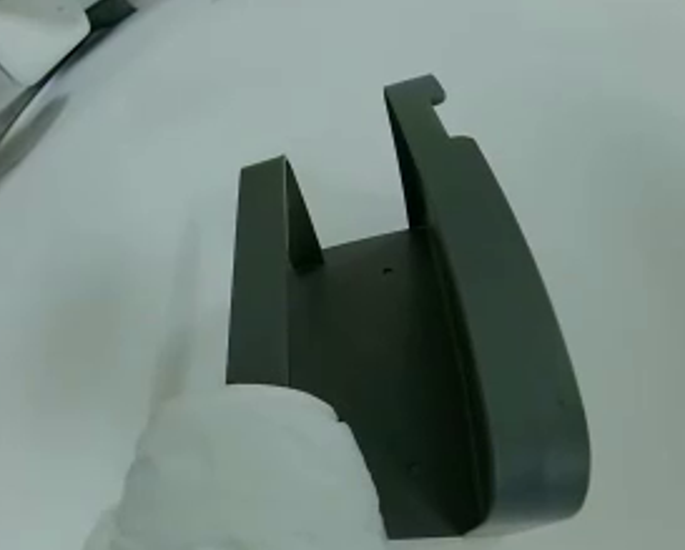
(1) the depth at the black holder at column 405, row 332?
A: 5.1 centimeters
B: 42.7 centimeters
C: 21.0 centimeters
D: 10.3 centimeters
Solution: C: 21.0 centimeters
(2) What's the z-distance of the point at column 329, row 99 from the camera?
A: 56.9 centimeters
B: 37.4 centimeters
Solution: B: 37.4 centimeters
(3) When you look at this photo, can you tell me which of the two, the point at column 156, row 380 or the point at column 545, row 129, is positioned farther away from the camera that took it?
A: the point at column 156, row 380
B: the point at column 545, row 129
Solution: B: the point at column 545, row 129
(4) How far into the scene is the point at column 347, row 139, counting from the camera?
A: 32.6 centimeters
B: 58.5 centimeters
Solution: A: 32.6 centimeters
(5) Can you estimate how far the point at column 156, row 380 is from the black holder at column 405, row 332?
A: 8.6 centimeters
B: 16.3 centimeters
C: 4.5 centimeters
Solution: B: 16.3 centimeters
